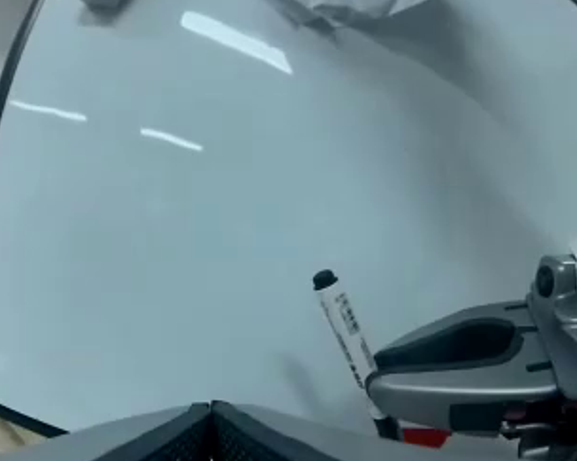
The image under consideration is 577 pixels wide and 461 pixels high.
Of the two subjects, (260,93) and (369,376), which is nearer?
(369,376)

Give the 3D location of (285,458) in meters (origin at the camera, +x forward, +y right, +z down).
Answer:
(0.062, 0.003, 0.057)

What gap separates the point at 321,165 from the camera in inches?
10.82

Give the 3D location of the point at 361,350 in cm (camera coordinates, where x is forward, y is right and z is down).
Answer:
(16.8, 4.6, 7.0)

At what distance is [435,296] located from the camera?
29.2 cm

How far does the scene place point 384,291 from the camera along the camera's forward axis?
0.281 metres

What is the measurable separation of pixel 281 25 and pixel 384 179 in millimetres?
187

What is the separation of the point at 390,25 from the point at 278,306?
0.330 metres

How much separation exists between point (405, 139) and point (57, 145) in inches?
13.81

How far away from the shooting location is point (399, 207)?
288 mm

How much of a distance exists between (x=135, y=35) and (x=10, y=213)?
0.236 meters

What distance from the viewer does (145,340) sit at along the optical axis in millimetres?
234

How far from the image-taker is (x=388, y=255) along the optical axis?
0.929ft

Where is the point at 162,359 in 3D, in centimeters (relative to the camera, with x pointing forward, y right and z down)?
(23.7, -11.5, 12.4)

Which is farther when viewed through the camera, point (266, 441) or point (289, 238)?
point (289, 238)

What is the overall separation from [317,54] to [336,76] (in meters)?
0.031

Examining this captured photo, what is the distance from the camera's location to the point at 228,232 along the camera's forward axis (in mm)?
255

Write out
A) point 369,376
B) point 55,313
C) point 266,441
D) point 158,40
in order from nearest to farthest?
point 266,441, point 369,376, point 55,313, point 158,40

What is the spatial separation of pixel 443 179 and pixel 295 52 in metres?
0.195

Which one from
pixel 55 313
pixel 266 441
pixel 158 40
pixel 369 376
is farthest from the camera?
pixel 158 40

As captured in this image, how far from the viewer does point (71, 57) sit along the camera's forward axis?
231 millimetres

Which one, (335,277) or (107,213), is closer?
(335,277)

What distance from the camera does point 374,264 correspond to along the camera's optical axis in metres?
0.280
